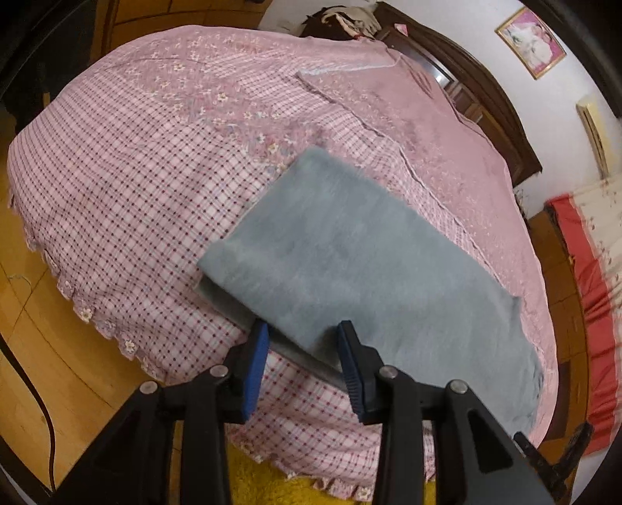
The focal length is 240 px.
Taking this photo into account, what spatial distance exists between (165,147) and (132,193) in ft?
0.140

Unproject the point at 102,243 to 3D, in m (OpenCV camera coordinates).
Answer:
(-0.140, -0.017, 0.126)

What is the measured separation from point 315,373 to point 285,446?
55 mm

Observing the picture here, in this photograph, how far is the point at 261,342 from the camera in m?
0.105

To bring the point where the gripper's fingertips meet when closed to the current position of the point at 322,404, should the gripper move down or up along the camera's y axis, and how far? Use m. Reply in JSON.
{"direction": "down", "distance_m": 0.045}

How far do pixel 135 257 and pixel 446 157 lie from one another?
1.791 ft

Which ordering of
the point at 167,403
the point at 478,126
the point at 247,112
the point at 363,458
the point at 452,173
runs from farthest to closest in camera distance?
the point at 478,126
the point at 452,173
the point at 247,112
the point at 363,458
the point at 167,403

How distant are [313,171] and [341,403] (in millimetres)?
160

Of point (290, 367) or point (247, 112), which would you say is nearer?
point (290, 367)

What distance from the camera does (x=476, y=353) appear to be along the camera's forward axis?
182 mm

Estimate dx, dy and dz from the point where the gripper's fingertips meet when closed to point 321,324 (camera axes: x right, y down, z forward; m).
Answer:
(0.012, -0.003, 0.001)

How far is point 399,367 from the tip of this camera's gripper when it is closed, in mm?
72

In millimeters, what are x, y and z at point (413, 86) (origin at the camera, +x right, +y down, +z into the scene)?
(571, -918, 863)

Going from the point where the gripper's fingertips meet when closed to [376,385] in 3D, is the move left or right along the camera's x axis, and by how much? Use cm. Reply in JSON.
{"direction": "right", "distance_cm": 2.7}

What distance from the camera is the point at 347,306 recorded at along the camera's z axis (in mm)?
140

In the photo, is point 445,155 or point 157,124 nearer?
point 157,124

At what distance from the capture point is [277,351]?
0.129 metres

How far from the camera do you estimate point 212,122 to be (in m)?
0.160

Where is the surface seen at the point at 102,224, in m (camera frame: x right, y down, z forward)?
(-0.141, -0.030, 0.125)

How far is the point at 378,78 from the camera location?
49.3cm

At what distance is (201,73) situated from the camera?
0.546ft

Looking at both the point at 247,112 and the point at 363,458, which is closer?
the point at 363,458

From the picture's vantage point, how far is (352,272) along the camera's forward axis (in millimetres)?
151

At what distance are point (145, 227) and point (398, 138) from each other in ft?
1.020

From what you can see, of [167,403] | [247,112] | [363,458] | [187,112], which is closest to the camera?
[167,403]

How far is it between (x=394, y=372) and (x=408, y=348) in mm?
82

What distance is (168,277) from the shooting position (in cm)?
13.9
